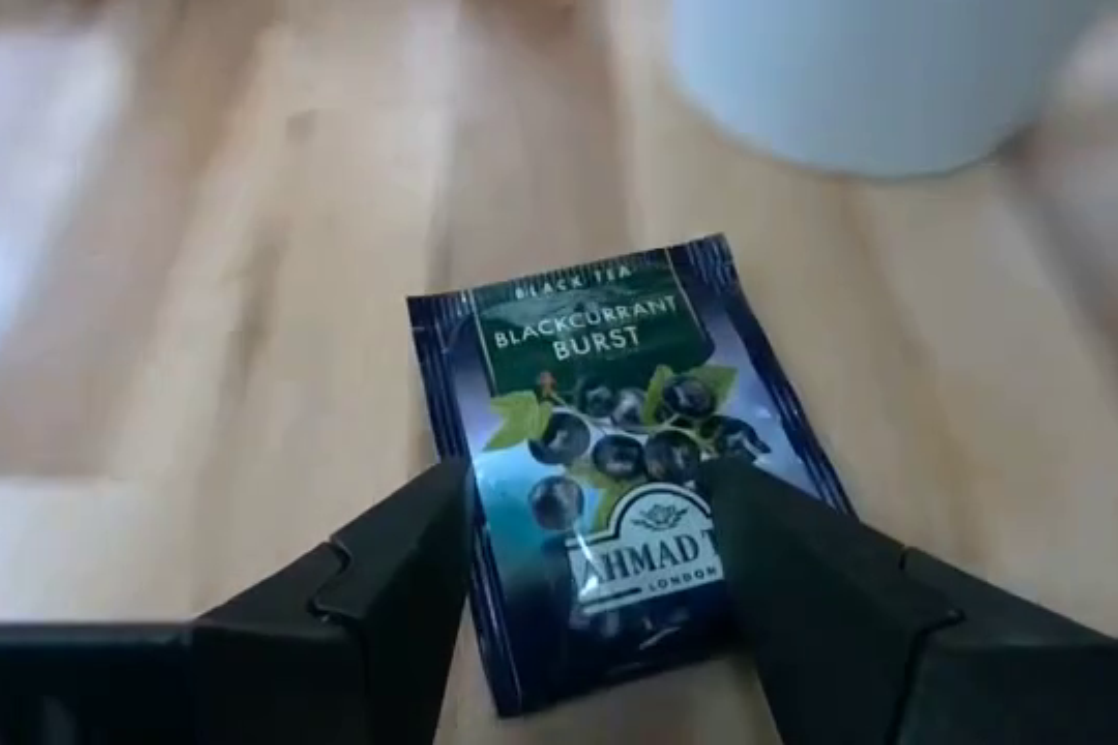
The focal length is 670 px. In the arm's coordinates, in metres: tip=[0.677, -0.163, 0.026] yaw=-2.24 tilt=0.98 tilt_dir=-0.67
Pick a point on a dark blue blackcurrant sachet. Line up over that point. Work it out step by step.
Dark blue blackcurrant sachet: at (626, 448)
Where the gripper would land: (607, 495)
Offset right in the picture ≈ 0.003 m
Offset up in the picture ≈ 0.004 m
Picture right, in the arm's axes = (cos(yaw), sin(yaw)) = (cos(-2.24), sin(-2.24)) = (-0.620, -0.784)
Picture up, in the arm's axes = (-sin(yaw), cos(yaw)) = (0.784, -0.620)
Move = offset right * picture right + offset up * picture up = 0.003 * (-0.620, -0.784) + 0.004 * (0.784, -0.620) = (0.001, -0.005) m
New position = tip + move = (0.677, -0.163) + (0.001, -0.005) = (0.678, -0.168) m
Distance to move = sqrt(0.001^2 + (-0.005)^2) = 0.005 m
Lined up to begin with (within 0.02 m)? 0.005 < 0.02, so yes
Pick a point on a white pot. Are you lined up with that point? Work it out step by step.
White pot: at (872, 75)
Where the gripper would land: (607, 495)
Offset right in the picture ≈ 0.052 m
Offset up in the picture ≈ 0.071 m
Picture right, in the arm's axes = (cos(yaw), sin(yaw)) = (cos(-2.24), sin(-2.24)) = (-0.620, -0.784)
Picture up, in the arm's axes = (-sin(yaw), cos(yaw)) = (0.784, -0.620)
Move = offset right * picture right + offset up * picture up = 0.052 * (-0.620, -0.784) + 0.071 * (0.784, -0.620) = (0.023, -0.085) m
New position = tip + move = (0.677, -0.163) + (0.023, -0.085) = (0.700, -0.248) m
Distance to move = sqrt(0.023^2 + (-0.085)^2) = 0.088 m
Lined up (within 0.02 m)? 0.088 >= 0.02, so no
